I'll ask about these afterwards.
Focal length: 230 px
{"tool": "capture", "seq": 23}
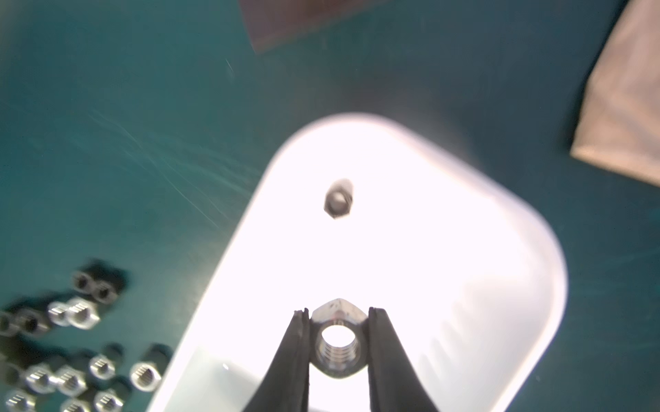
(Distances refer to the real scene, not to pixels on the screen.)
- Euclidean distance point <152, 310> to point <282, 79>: 20.8 cm
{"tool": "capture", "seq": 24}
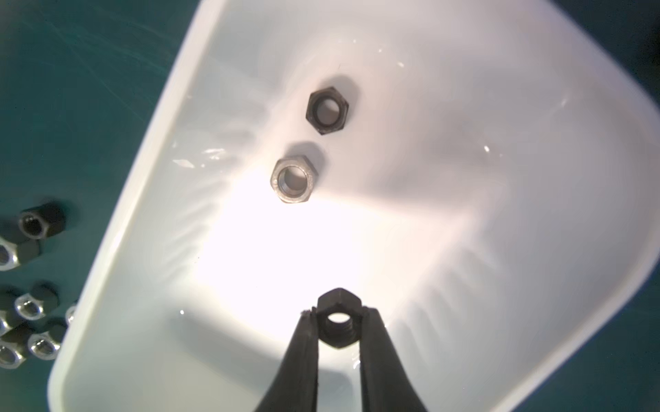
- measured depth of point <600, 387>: 16.9 cm
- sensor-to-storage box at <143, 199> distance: 8.6 cm
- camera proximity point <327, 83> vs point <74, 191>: point <327, 83>
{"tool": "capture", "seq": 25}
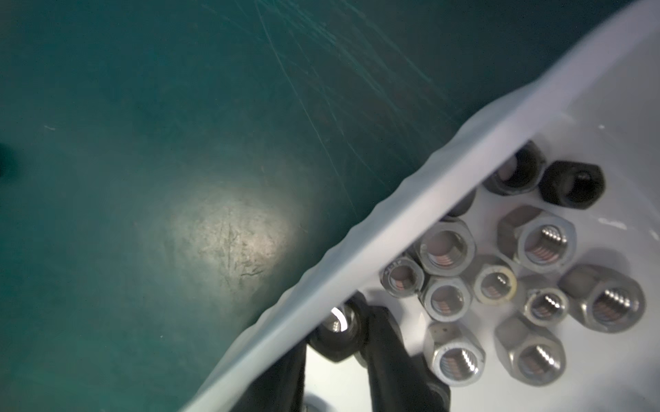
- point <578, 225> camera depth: 10.5 cm
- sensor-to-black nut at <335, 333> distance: 8.8 cm
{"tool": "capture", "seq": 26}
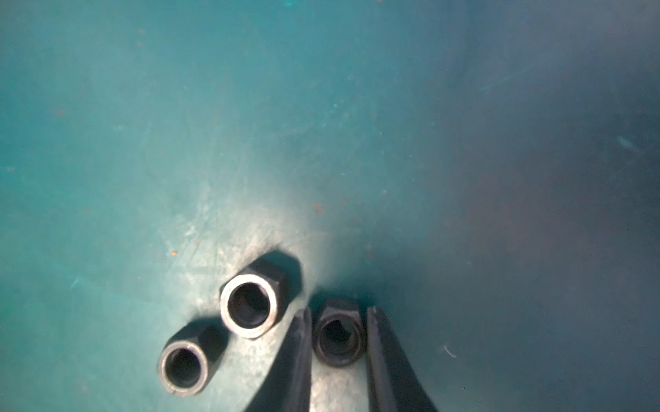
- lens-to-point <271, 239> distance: 9.9 cm
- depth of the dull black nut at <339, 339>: 9.4 cm
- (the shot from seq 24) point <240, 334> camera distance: 16.3 cm
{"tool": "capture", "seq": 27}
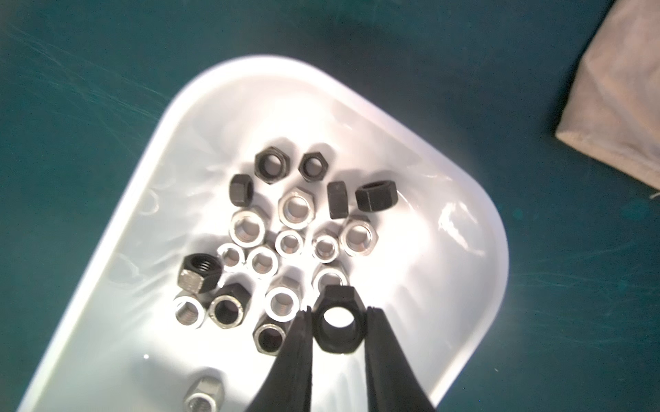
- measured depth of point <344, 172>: 15.8 cm
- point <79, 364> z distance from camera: 12.2 cm
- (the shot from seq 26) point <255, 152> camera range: 10.0 cm
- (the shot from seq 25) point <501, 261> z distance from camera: 10.6 cm
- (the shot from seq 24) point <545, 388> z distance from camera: 17.1 cm
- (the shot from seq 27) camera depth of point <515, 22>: 15.3 cm
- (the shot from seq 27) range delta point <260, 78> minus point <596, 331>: -7.8 cm
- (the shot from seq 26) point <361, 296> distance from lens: 9.7 cm
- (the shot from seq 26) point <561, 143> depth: 9.3 cm
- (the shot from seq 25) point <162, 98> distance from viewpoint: 11.6 cm
